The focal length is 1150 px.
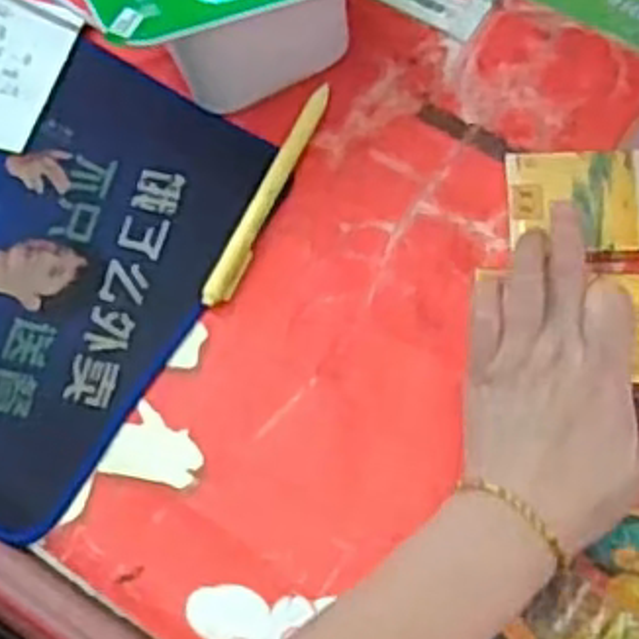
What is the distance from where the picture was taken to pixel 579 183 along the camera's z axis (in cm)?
57.8

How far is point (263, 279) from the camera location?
0.592 meters

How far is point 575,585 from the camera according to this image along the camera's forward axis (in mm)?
529

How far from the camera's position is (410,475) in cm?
54.6

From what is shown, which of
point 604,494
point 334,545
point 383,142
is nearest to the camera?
point 604,494

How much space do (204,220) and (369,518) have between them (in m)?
0.178

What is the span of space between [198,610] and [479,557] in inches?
5.95

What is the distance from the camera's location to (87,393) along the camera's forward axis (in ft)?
1.890

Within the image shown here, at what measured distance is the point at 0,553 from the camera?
553 millimetres

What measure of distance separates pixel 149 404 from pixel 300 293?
0.095m

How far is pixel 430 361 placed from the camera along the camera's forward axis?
1.857ft

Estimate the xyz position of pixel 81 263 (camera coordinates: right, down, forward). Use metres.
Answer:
(-0.125, -0.029, 0.600)

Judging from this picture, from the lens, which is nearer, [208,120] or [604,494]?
[604,494]

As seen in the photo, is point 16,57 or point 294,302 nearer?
point 294,302

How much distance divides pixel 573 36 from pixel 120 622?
38.3cm

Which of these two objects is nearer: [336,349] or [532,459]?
[532,459]

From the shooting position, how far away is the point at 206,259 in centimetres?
59.4

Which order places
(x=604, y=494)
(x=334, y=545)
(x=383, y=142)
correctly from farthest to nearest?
(x=383, y=142)
(x=334, y=545)
(x=604, y=494)

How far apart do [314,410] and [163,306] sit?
0.096 meters

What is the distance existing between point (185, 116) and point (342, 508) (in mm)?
231

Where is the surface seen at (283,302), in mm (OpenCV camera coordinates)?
(-19, -9, 586)

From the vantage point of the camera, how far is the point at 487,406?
20.18 inches

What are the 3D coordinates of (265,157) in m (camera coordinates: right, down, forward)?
(-0.029, -0.086, 0.608)
